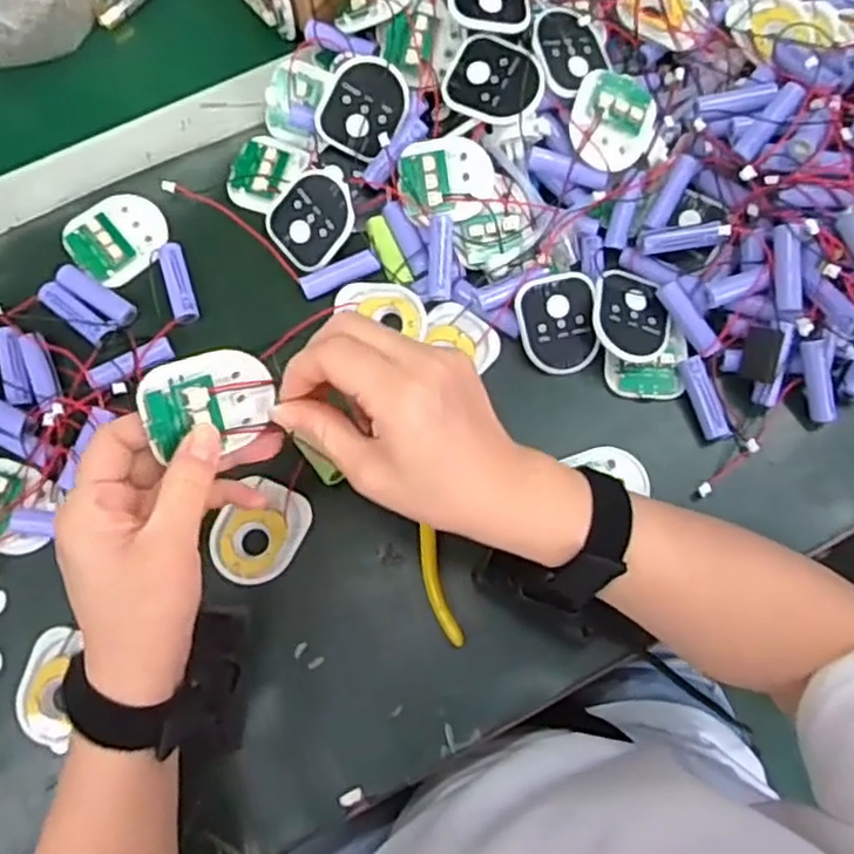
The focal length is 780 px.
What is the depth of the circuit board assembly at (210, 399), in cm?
34.1
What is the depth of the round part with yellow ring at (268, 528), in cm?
44.4
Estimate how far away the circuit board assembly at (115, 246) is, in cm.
47.8
